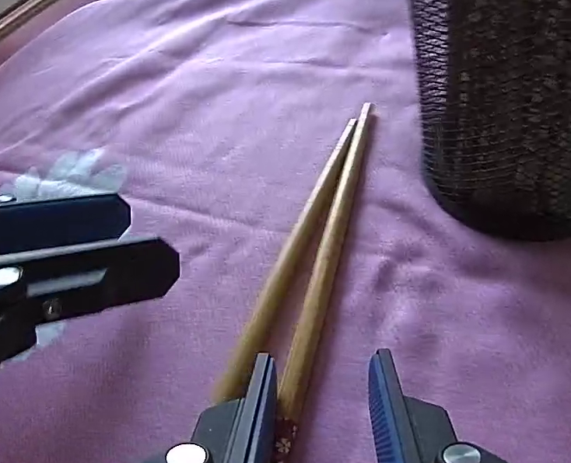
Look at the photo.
Operator: distance from camera to point (46, 12)? In mm, please. Answer in JSON.
Robot: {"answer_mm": 598}
Operator: Find the distance between point (81, 176) and the camera. In mm, please. Answer in JSON.
Robot: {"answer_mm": 233}
Operator: I need to know which is nearer the camera, point (22, 370) or point (298, 160). Answer in JSON.
Robot: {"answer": "point (22, 370)"}
Operator: How much distance separates the camera from point (148, 292)? In mm, please. Answer in JSON.
Robot: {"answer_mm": 123}
Operator: How far is point (104, 113) from where the picture was taken? In mm, please. Answer in JSON.
Robot: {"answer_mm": 274}
Operator: For this image, is point (321, 41) less than 470 millimeters away from the camera? Answer in JSON.
Robot: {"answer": true}
Operator: What distance separates point (81, 176) from point (298, 160)? In mm, please. Answer in JSON.
Robot: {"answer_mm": 119}
